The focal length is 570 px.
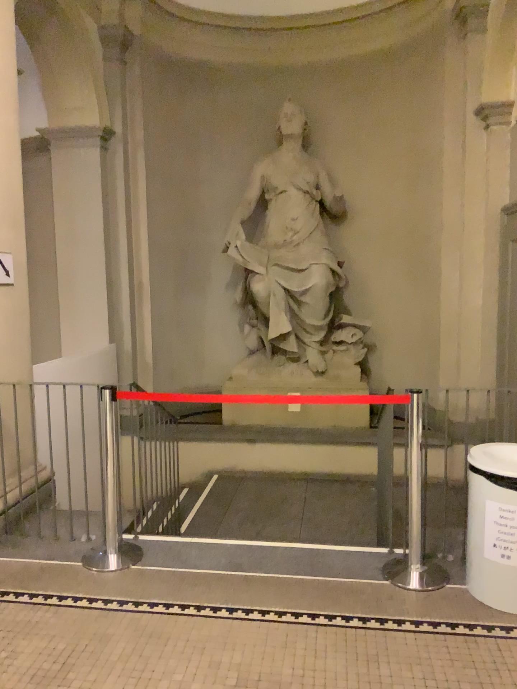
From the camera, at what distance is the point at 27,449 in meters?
3.95

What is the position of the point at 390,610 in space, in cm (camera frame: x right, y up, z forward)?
(64, -131, 273)

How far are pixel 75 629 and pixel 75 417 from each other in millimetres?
1279

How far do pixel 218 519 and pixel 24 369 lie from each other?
2.07 metres

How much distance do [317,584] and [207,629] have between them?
26.7 inches

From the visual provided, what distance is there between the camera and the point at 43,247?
4.37m

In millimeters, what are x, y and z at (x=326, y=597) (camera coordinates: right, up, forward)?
(346, -1317, 2885)

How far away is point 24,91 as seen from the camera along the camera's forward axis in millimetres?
4156

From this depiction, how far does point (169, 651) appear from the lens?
8.16 ft

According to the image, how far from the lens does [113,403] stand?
10.9 feet

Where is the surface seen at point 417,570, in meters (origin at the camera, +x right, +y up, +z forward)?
(0.85, -1.25, 3.05)

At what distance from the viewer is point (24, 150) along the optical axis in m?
4.09

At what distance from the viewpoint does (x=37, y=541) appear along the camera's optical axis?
3479 millimetres

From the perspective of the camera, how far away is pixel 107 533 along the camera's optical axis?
11.1ft

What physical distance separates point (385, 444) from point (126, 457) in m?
1.62

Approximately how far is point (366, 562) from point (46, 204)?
3437mm

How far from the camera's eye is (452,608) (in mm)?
2746
